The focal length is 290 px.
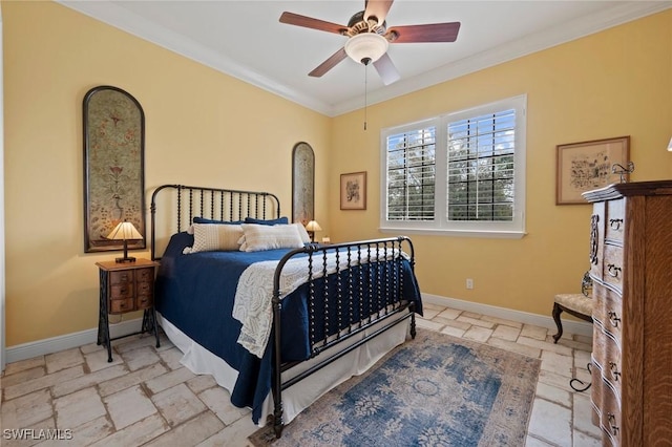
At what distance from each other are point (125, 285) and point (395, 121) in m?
3.73

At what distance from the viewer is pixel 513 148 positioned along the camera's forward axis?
317 cm

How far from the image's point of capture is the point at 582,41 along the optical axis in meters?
2.75

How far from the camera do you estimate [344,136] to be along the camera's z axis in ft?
15.6

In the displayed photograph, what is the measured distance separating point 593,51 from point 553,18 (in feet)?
1.62

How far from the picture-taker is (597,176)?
2680 millimetres

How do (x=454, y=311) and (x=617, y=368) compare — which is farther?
(x=454, y=311)

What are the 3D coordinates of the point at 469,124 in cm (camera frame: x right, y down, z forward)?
(164, -121, 349)

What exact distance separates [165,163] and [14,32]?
4.45ft

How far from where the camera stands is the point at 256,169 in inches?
153

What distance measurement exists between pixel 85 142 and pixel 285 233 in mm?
1930

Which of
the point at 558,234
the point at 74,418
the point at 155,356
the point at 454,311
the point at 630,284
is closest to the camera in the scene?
the point at 630,284

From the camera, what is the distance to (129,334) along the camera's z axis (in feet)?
8.94

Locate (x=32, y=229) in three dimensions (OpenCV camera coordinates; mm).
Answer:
(-2454, 47, 2305)

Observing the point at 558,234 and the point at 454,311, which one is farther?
the point at 454,311

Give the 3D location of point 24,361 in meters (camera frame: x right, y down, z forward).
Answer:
(-2.43, 1.08, 2.23)

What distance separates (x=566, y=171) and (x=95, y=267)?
4.59 metres

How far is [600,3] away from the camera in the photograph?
251 centimetres

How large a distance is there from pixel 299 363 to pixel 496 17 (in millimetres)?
3406

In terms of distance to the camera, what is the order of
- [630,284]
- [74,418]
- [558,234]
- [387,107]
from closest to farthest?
[630,284] < [74,418] < [558,234] < [387,107]

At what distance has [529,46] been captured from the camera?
9.90 feet

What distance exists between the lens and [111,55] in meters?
2.67

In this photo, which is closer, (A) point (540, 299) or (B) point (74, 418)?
(B) point (74, 418)
